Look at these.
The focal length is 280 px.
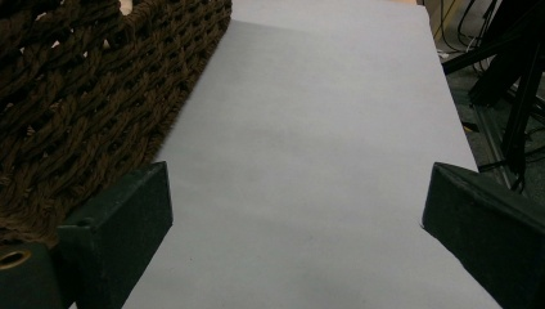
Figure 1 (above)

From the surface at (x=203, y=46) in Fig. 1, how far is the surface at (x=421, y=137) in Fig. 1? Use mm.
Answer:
The surface at (x=421, y=137) in Fig. 1 lies at a distance from the surface at (x=203, y=46) in Fig. 1 of about 189 mm.
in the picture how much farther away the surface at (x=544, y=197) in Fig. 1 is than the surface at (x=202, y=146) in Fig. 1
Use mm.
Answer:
The range offset of the surface at (x=544, y=197) in Fig. 1 beyond the surface at (x=202, y=146) in Fig. 1 is 790 mm.
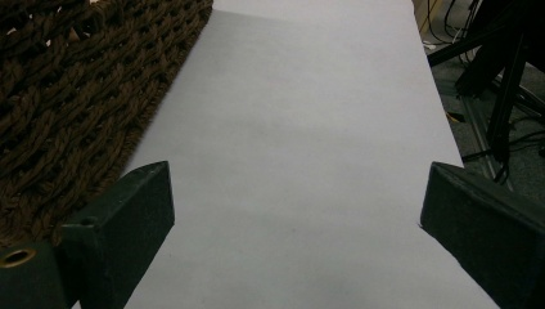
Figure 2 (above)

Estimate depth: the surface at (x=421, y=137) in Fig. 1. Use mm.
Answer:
Looking through the camera, the surface at (x=421, y=137) in Fig. 1 is about 211 mm away.
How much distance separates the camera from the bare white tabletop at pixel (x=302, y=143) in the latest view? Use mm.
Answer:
The photo places the bare white tabletop at pixel (x=302, y=143) in the latest view at a depth of 193 mm.
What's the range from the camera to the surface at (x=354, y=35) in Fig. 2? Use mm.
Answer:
The depth of the surface at (x=354, y=35) in Fig. 2 is 285 mm.
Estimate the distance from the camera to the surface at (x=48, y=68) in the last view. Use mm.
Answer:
Relative to the camera, the surface at (x=48, y=68) in the last view sits at a depth of 106 mm.
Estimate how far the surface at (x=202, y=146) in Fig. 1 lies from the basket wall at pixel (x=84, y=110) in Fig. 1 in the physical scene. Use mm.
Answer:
The distance of the basket wall at pixel (x=84, y=110) in Fig. 1 from the surface at (x=202, y=146) in Fig. 1 is about 84 mm.
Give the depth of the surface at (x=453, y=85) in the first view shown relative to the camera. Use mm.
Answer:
The surface at (x=453, y=85) in the first view shown appears at a camera distance of 1337 mm.
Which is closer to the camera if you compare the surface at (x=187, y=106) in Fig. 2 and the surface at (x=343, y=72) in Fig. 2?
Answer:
Comparing how far the surface at (x=187, y=106) in Fig. 2 and the surface at (x=343, y=72) in Fig. 2 are from the camera, the nearer is the surface at (x=187, y=106) in Fig. 2.
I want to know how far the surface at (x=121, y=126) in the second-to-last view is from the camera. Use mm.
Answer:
The depth at the surface at (x=121, y=126) in the second-to-last view is 141 mm.
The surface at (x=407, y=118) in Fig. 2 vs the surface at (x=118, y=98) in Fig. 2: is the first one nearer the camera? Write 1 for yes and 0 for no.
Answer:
0
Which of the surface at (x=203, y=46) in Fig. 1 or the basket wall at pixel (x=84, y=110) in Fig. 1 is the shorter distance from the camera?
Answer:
Of the surface at (x=203, y=46) in Fig. 1 and the basket wall at pixel (x=84, y=110) in Fig. 1, nearest the camera position is the basket wall at pixel (x=84, y=110) in Fig. 1.
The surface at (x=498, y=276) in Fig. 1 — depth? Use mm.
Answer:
Along the camera's viewing axis, the surface at (x=498, y=276) in Fig. 1 is 67 mm out.
